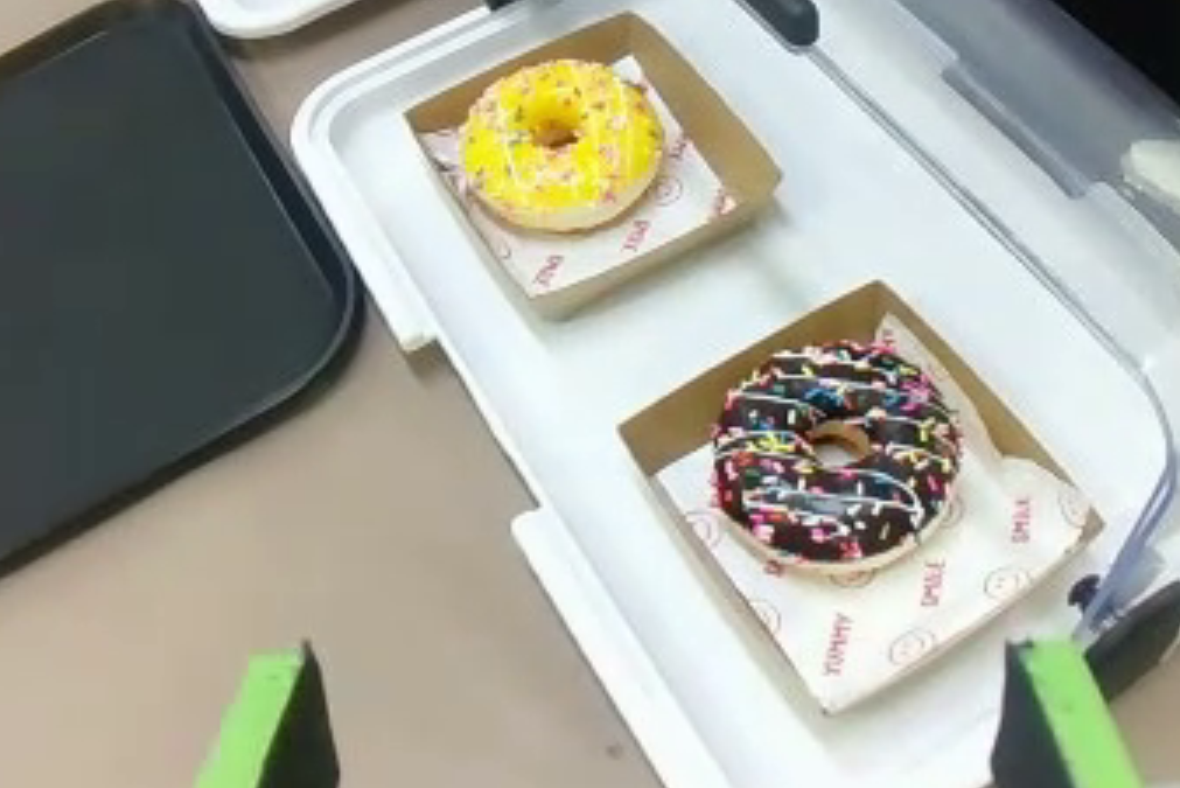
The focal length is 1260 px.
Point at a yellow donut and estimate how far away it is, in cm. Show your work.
Pixel: (561, 141)
Edge pixels: (463, 145), (663, 145)
Span in the image = 663 - 463 = 200 px
Actual span ≈ 9.3 cm
Depth = focal length × actual span / span in the image = 1260 × 9.3 / 200 = 58.6 cm
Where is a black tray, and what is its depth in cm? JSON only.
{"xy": [89, 274], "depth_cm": 60.9}
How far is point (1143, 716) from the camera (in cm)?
41.8
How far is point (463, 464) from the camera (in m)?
0.519
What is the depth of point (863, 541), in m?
0.440
